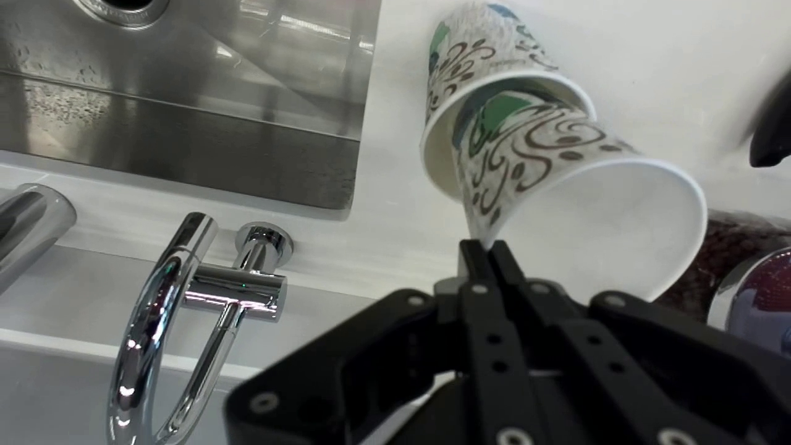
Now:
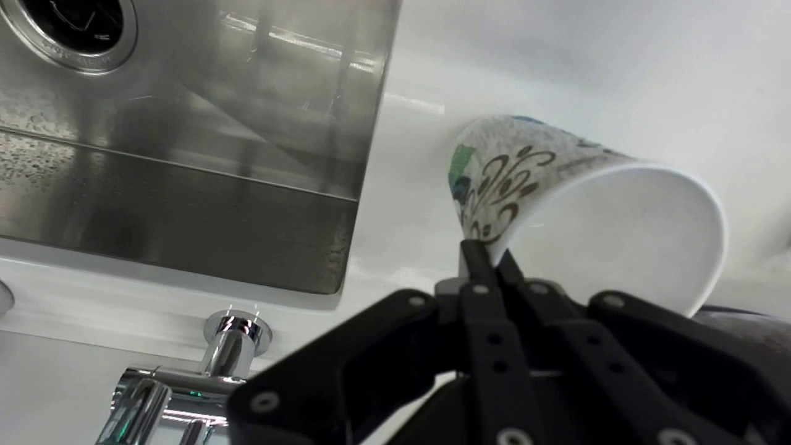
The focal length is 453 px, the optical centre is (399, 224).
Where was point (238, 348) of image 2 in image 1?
[264, 252]
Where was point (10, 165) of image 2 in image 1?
[66, 109]
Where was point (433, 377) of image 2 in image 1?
on the gripper
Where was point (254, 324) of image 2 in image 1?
[279, 234]
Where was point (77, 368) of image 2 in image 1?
[129, 275]
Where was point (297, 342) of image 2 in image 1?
[316, 254]
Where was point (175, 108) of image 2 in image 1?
[204, 57]
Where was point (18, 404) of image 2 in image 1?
[83, 300]
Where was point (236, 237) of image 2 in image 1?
[260, 167]
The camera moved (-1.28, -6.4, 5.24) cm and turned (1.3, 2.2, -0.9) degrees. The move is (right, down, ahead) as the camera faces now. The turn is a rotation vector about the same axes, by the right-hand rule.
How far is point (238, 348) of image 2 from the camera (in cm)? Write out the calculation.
Match in image 1: (264, 252)
Lens distortion: small
Corrected for the turn = (264, 252) rotated by (-1.3, -2.2, 0.9) degrees = (244, 260)
Shift in y = 260 − 348 = -88 px
Pixels from centre = 260 − 224 = 36 px
Depth = (focal length × move down − pixels from centre × move ahead) / shift = (453 × (-6.4) − 36 × 5.24) / (-88) = (-2899.2 − 188.64) / (-88) = -3087.84 / (-88) = 35.1 cm
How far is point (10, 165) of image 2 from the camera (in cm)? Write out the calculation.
Match in image 1: (66, 109)
Lens distortion: small
Corrected for the turn = (66, 109) rotated by (-1.3, -2.2, 0.9) degrees = (42, 111)
Shift in y = 111 − 165 = -54 px
Pixels from centre = 111 − 224 = -113 px
Depth = (focal length × move down − pixels from centre × move ahead) / shift = (453 × (-6.4) − (-113) × 5.24) / (-54) = (-2899.2 − (-592.12)) / (-54) = -2307.08 / (-54) = 42.7 cm
